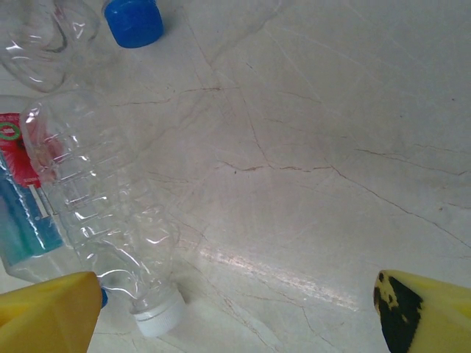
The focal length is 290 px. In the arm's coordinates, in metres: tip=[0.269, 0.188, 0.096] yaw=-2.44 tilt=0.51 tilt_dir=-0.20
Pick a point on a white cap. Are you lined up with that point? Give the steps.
White cap: at (156, 321)
Going straight down, the gripper lands at: (282, 226)
Offset right in the picture ≈ -0.072 m
Offset up in the picture ≈ -0.059 m
Picture right, in the arm's axes = (cos(yaw), sin(yaw)) = (cos(-2.44), sin(-2.44)) = (-0.764, -0.645)
Picture up, in the arm's axes = (-sin(yaw), cos(yaw)) = (0.645, -0.764)
Move = offset right · picture right + offset up · picture up = -0.072 · (-0.764, -0.645) + (-0.059) · (0.645, -0.764) = (0.017, 0.092) m
New position = tip + move = (0.269, 0.188) + (0.017, 0.092) = (0.286, 0.280) m
Distance to move = √(0.017² + 0.092²) = 0.094 m
Lined up (within 0.02 m)? 0.094 ≥ 0.02, so no
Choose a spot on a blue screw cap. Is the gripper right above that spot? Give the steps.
Blue screw cap: at (135, 20)
Going straight down, the gripper lands at: (282, 226)
Offset right in the picture ≈ -0.075 m
Offset up in the picture ≈ 0.119 m
Picture right, in the arm's axes = (cos(yaw), sin(yaw)) = (cos(-2.44), sin(-2.44)) = (-0.764, -0.645)
Picture up, in the arm's axes = (-sin(yaw), cos(yaw)) = (0.645, -0.764)
Move = offset right · picture right + offset up · picture up = -0.075 · (-0.764, -0.645) + 0.119 · (0.645, -0.764) = (0.134, -0.043) m
New position = tip + move = (0.269, 0.188) + (0.134, -0.043) = (0.403, 0.145) m
Distance to move = √(0.134² + (-0.043)²) = 0.141 m
Lined up (within 0.02 m)? 0.141 ≥ 0.02, so no
